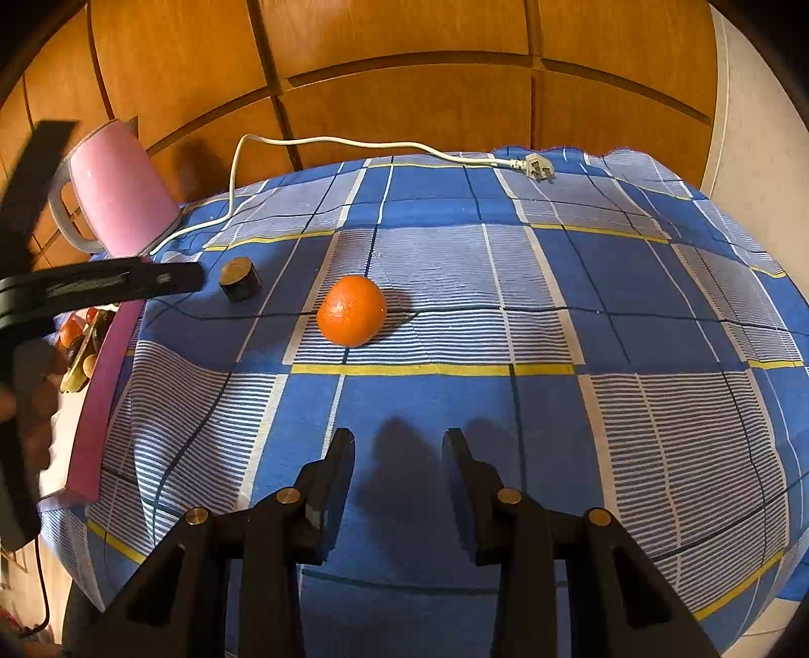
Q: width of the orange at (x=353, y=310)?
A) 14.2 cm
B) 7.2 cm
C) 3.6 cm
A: C
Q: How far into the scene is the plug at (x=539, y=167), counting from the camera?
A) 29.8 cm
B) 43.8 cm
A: A
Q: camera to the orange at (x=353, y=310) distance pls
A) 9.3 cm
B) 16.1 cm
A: B
